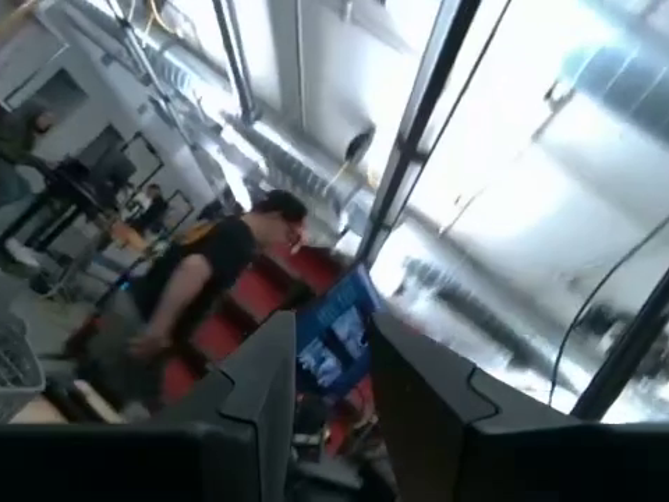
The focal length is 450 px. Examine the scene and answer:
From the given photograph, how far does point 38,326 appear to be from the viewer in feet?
10.561

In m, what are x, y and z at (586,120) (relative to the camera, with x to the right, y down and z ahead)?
(1.337, -0.697, 2.533)

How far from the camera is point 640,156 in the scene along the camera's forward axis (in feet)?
8.479

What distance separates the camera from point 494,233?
12.936 feet

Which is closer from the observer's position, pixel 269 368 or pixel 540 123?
pixel 269 368

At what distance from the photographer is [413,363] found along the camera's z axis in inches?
3.05

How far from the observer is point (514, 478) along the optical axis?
0.050 metres

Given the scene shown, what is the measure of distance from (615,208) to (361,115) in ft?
6.886

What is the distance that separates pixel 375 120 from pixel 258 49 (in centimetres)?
123.5

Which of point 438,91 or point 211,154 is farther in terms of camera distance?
point 211,154

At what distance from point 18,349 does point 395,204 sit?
272.0 centimetres

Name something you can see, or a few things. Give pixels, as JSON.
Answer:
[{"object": "person", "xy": [187, 300]}]

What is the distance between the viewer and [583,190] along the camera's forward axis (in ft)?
9.871

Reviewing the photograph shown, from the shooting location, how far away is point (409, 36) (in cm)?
313.1

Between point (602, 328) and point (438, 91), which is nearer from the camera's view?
point (438, 91)

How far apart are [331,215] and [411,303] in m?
1.294

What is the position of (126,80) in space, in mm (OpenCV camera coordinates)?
(-2201, -1803, 4588)

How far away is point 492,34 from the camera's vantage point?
160.2 centimetres
